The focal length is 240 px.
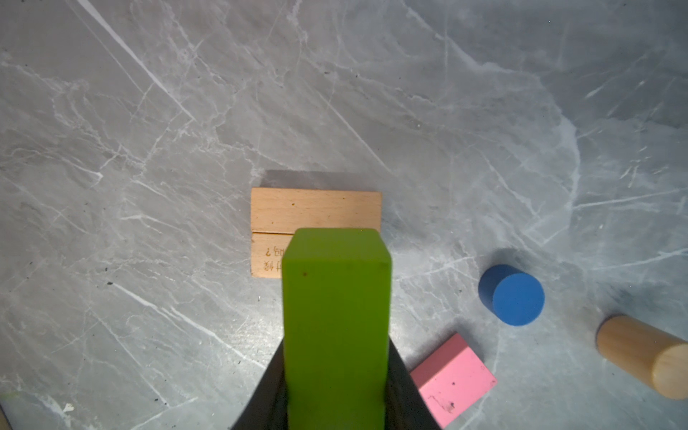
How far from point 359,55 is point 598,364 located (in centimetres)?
24.0

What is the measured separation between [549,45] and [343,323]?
0.621 ft

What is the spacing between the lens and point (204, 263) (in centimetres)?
15.7

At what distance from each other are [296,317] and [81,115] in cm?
19.1

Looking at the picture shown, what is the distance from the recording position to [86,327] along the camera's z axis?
162mm

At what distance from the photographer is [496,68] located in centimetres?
14.5

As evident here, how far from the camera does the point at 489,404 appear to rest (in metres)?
0.160

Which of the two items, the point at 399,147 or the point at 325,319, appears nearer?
the point at 325,319

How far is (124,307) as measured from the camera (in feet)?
0.525

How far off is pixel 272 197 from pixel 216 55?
91 mm

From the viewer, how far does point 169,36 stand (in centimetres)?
14.7

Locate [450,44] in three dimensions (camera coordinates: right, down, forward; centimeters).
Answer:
(6.8, -9.2, 14.4)

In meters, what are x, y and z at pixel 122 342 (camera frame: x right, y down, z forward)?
(-0.144, 0.084, 0.162)

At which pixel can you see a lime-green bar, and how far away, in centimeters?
[335, 298], 6.6 centimeters

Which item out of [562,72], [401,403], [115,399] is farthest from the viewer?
[115,399]

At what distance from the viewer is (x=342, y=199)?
137 millimetres

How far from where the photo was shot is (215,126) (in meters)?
0.150
